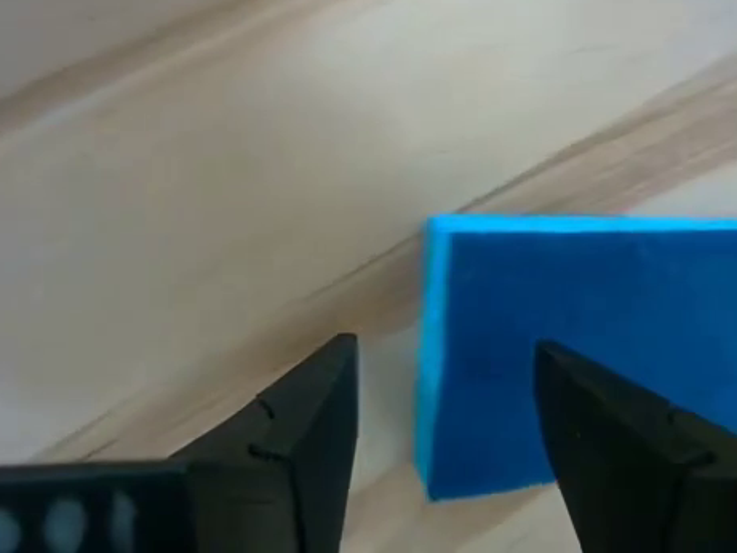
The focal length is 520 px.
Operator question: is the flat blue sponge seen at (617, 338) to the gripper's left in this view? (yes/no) no
